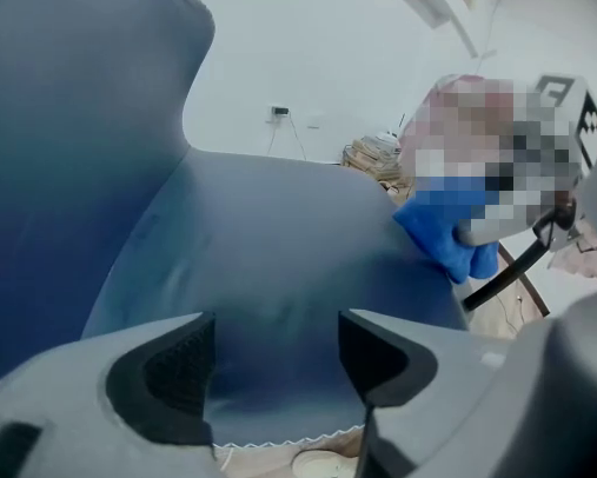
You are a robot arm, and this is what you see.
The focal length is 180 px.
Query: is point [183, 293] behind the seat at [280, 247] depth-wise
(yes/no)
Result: no
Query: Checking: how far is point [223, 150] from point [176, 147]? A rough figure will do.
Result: approx. 71 centimeters
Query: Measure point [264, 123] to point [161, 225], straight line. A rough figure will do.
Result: approx. 87 centimeters
